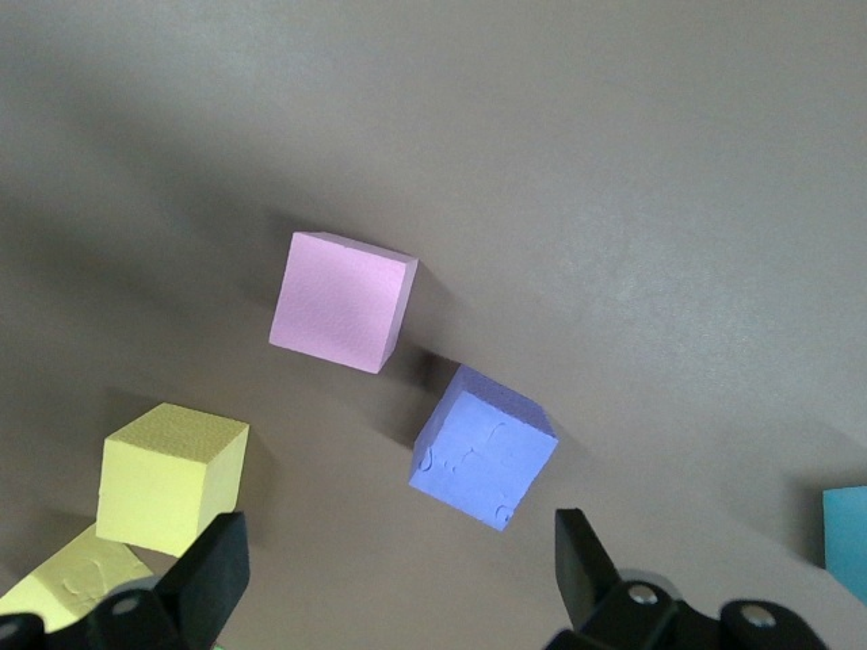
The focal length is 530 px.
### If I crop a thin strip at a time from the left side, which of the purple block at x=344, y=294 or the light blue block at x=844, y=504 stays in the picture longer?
the light blue block

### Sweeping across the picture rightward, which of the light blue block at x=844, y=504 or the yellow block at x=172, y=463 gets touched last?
the light blue block

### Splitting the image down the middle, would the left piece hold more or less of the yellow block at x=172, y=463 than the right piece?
more

